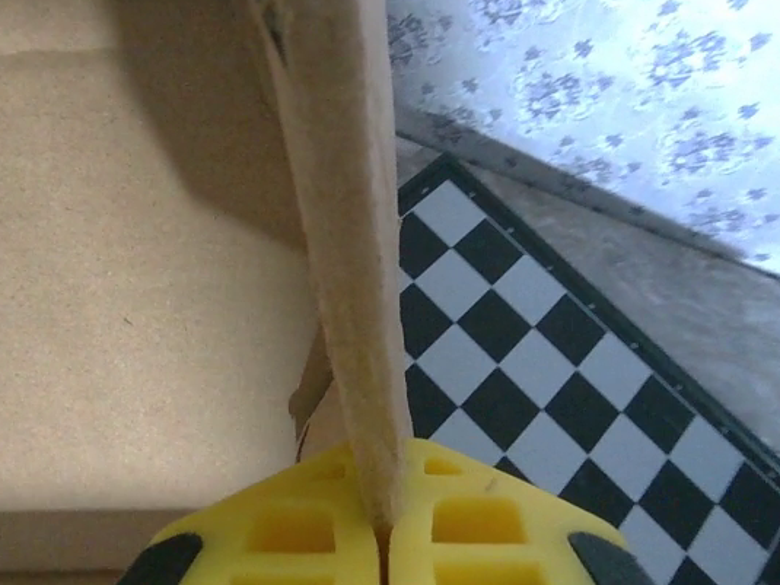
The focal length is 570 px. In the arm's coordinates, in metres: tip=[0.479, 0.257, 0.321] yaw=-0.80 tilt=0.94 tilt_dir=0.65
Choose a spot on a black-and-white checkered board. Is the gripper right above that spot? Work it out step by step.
Black-and-white checkered board: pixel (566, 401)
Spot straight below the gripper: (309, 534)
Offset right in the image: about 0.165 m
Offset up in the image: about 0.078 m
Image right, in the arm's axes = (cos(yaw), sin(yaw)) = (cos(-0.80), sin(-0.80)) = (0.697, -0.717)
Image up, in the arm's axes = (-sin(yaw), cos(yaw)) = (0.717, 0.697)
Move = offset right * image right + offset up * image up = 0.165 * (0.697, -0.717) + 0.078 * (0.717, 0.697) = (0.171, -0.064) m
New position = tip + move = (0.479, 0.257) + (0.171, -0.064) = (0.650, 0.193) m
Distance to move = sqrt(0.171^2 + (-0.064)^2) = 0.183 m
Lined up (within 0.02 m)? 0.183 >= 0.02, so no
